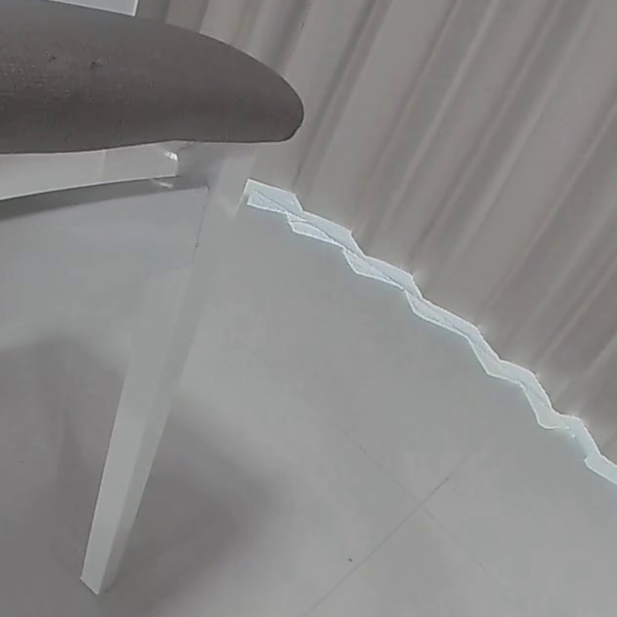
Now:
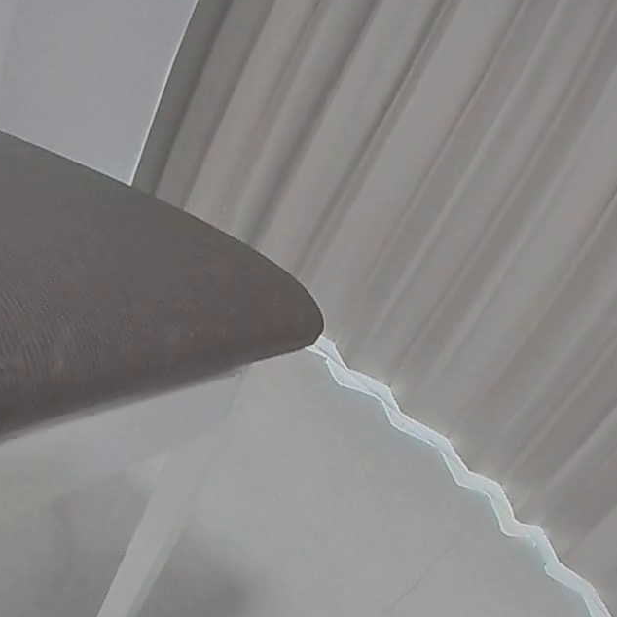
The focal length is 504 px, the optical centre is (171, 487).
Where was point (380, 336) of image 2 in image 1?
[396, 220]
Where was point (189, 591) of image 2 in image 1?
[203, 491]
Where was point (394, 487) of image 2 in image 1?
[422, 377]
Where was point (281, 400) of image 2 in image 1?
[295, 292]
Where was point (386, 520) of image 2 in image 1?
[415, 410]
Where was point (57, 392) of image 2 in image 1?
out of view
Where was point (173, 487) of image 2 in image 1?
[153, 349]
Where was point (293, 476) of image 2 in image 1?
[312, 368]
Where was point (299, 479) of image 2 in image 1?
[318, 371]
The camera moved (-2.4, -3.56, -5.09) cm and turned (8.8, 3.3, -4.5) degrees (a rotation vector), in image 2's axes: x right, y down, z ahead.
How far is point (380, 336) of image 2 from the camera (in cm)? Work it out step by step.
In image 1: (396, 220)
Lens distortion: too large to triangulate
Estimated depth ≈ 134.0 cm
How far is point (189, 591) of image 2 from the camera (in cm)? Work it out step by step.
In image 1: (203, 491)
Lens distortion: small
Corrected for the turn = (203, 491) rotated by (-8.8, -3.3, 4.5) degrees = (171, 570)
Parallax in y = 570 − 591 = -21 px
Pixels from centre = 570 − 487 = 83 px
Depth = (focal length × move down − pixels from centre × move ahead) / parallax = (504 × (-3.56) − 83 × (-5.09)) / (-21) = (-1794.24 − (-422.47)) / (-21) = -1371.77 / (-21) = 65.3 cm
